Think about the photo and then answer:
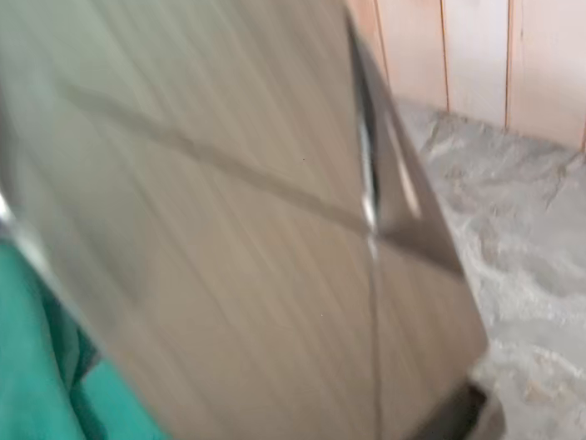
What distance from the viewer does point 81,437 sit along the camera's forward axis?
0.42m

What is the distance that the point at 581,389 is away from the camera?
1.100 ft

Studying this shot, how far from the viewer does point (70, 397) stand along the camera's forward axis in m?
0.46

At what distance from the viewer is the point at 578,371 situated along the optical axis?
1.128ft

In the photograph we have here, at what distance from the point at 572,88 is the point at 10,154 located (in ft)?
1.61

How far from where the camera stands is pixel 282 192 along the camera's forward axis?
6.5 cm

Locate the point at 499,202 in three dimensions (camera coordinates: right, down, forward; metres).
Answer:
(0.178, -0.015, 0.466)

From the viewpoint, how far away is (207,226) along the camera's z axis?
62mm

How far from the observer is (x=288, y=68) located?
66 mm

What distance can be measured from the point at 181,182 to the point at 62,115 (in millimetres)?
11

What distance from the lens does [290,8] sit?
6.6cm

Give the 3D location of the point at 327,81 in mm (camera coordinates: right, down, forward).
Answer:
(5, -14, 67)

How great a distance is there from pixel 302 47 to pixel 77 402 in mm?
442

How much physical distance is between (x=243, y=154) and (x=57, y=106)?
0.02 meters

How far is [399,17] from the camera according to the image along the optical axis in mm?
547

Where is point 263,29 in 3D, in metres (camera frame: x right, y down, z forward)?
(-0.002, -0.018, 0.065)
